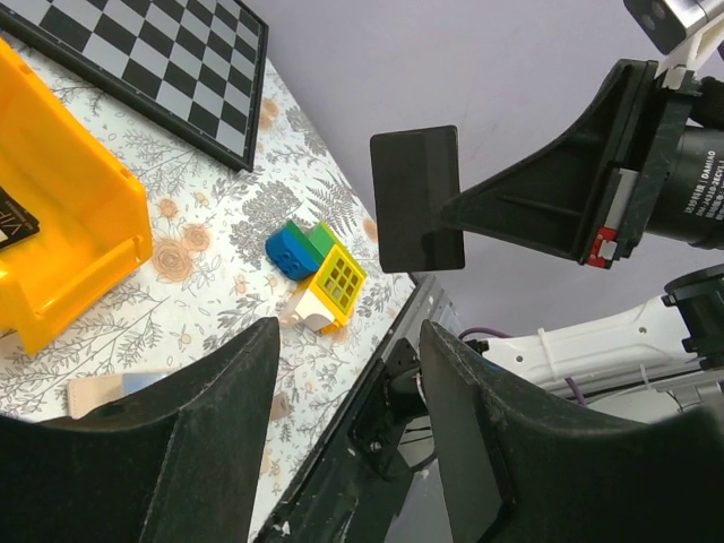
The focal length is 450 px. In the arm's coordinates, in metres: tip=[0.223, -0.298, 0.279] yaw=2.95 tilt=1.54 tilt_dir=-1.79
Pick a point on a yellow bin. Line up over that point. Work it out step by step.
Yellow bin: at (86, 200)
Spot straight below the gripper: (57, 464)
Error right in the image ≈ -0.061 m, after correcting for the viewing angle (in raw pixels, the point is right of the landing spot)
Error up in the image ≈ 0.175 m
Image right, in the arm's axes = (cos(yaw), sin(yaw)) = (cos(2.95), sin(2.95)) = (-0.982, 0.190)
Image up, in the arm's axes = (-sin(yaw), cos(yaw)) = (-0.190, -0.982)
Move = error right × image right + error up × image up = -0.061 × (-0.982, 0.190) + 0.175 × (-0.190, -0.982) = (0.027, -0.183) m
Goal = tip + move = (0.223, -0.298) + (0.027, -0.183) = (0.250, -0.481) m
Length of the move = √(0.027² + (-0.183)²) = 0.185 m
Lined up to begin with (within 0.02 m)? 0.185 ≥ 0.02, so no
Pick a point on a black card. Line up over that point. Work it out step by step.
Black card: at (18, 225)
Spot straight below the gripper: (57, 464)
Error right in the image ≈ -0.088 m
Error up in the image ≈ 0.145 m
Image right, in the arm's axes = (cos(yaw), sin(yaw)) = (cos(2.95), sin(2.95)) = (-0.982, 0.190)
Image up, in the arm's axes = (-sin(yaw), cos(yaw)) = (-0.190, -0.982)
Move = error right × image right + error up × image up = -0.088 × (-0.982, 0.190) + 0.145 × (-0.190, -0.982) = (0.059, -0.159) m
Goal = tip + move = (0.223, -0.298) + (0.059, -0.159) = (0.282, -0.457) m
Length of the move = √(0.059² + (-0.159)²) = 0.170 m
Lined up to begin with (within 0.02 m)? 0.170 ≥ 0.02, so no
